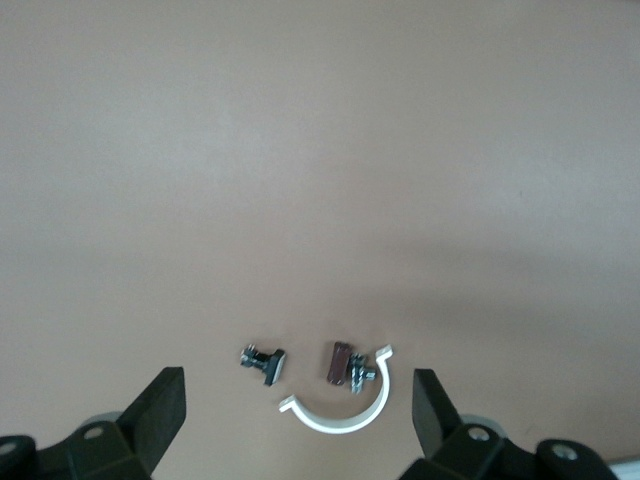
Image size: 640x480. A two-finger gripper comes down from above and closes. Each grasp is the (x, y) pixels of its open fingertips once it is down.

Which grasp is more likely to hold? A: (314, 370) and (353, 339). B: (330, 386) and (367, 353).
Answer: B

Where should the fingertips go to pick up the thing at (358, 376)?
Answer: [[330, 387], [365, 350]]

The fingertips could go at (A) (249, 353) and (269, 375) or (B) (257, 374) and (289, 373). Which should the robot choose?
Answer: B

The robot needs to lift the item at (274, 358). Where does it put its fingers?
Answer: [[238, 357], [288, 360]]

